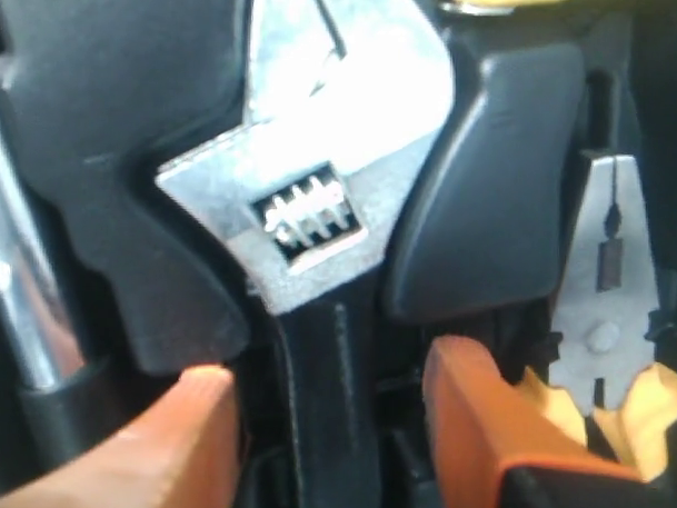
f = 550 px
Question: Which is nearest the camera out of pixel column 548, row 232 and pixel column 65, row 19?
Answer: pixel column 65, row 19

Question: Find the distance between pixel column 481, row 259 and the camera. Report lengths in inches.
Answer: roughly 3.9 in

Question: Quick one: depth of pixel column 470, row 60? Report lengths in inches.
Answer: roughly 3.4 in

Question: Tell me how far it is between pixel column 397, row 281 and pixel column 65, row 19. Report lengths in inches.
Answer: roughly 2.6 in

Question: What is the distance between the camera and pixel column 556, row 339? Report lengths in inches.
Answer: roughly 4.8 in

Question: How much distance separates the camera from pixel column 351, row 85? Report lengths in inches.
Answer: roughly 3.2 in

Question: If I'm looking through this camera, how far away is pixel column 397, row 281? Report lengths in inches.
Answer: roughly 3.9 in

